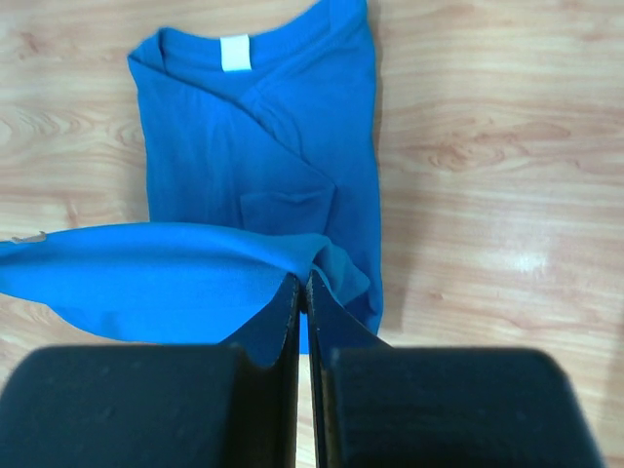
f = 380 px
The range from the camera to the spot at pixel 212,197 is 31.8 cm.
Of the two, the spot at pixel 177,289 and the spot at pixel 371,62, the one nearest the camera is the spot at pixel 177,289.
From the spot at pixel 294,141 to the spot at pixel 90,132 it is 21.9 cm.
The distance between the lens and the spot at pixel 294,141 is 28.7 cm.
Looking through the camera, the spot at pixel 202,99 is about 30.7 cm away.
